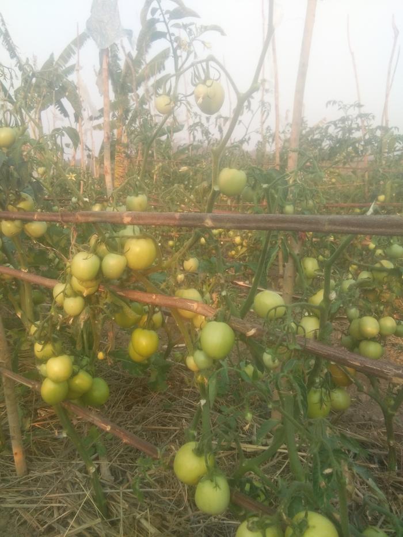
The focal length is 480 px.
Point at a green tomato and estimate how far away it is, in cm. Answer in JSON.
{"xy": [313, 525], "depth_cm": 60.0}
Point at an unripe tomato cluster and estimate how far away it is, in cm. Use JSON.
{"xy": [65, 375], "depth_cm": 81.8}
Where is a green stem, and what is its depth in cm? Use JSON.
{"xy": [85, 459], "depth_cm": 95.0}
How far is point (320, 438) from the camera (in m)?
0.587
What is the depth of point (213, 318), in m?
0.672
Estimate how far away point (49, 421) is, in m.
1.214
